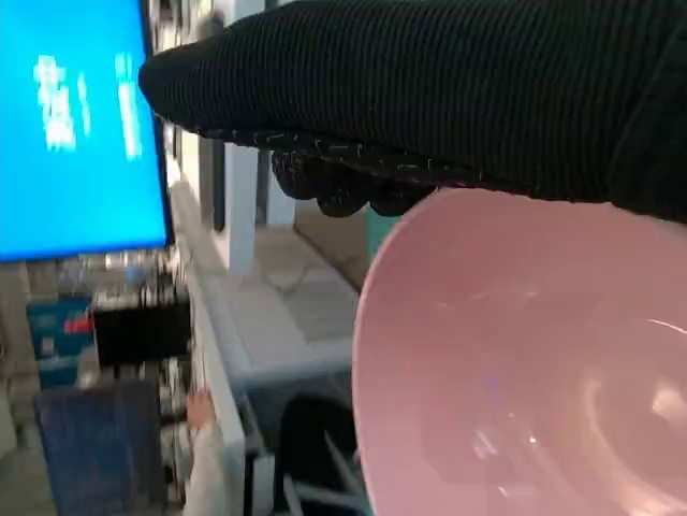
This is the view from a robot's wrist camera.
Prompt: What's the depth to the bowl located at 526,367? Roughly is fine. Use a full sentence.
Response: The camera sees the bowl located at 526,367 at a depth of 16 cm.

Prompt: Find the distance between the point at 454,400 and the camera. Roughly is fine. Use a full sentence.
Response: The point at 454,400 appears at a camera distance of 16 cm.

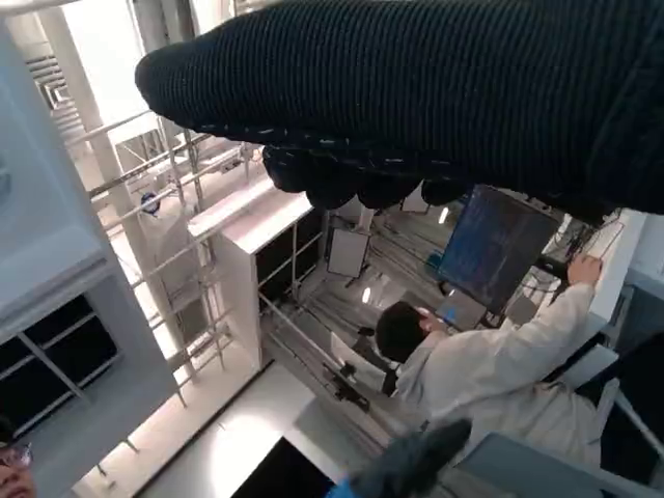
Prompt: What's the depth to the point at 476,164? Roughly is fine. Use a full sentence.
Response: The camera sees the point at 476,164 at a depth of 6 cm.

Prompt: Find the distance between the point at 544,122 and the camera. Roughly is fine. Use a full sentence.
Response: The point at 544,122 appears at a camera distance of 5 cm.

